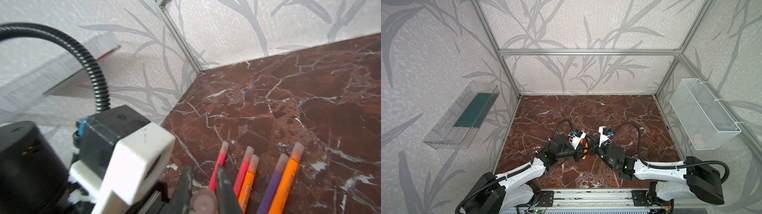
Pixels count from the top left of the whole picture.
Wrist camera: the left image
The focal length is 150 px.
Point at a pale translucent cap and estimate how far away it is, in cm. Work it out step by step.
Pixel: (202, 204)
Edges: (189, 204), (217, 204)
Size in pixels = 217 - 189 = 28 px
True size ≈ 1.2 cm
Distance = focal length × true size / size in pixels = 150 × 1.2 / 28 = 6.4 cm
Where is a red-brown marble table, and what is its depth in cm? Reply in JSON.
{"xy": [340, 102], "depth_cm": 30.8}
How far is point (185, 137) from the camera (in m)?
0.497
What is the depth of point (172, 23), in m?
0.771
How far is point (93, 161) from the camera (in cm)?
8.5
